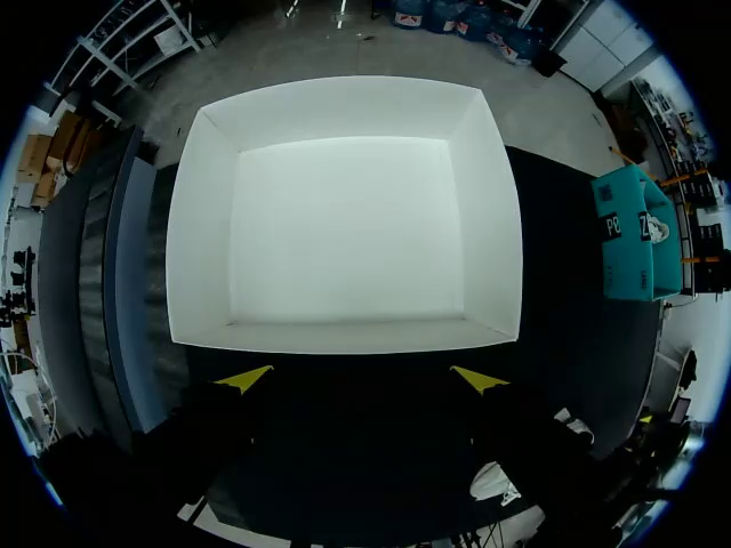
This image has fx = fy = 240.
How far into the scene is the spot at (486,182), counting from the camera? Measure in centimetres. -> 25.6
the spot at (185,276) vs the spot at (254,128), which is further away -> spot at (254,128)
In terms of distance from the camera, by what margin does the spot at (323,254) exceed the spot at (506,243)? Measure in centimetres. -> 11.8
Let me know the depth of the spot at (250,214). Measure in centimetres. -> 34.6
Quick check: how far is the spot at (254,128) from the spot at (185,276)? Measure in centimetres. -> 23.9
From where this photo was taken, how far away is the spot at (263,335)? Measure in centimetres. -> 27.5
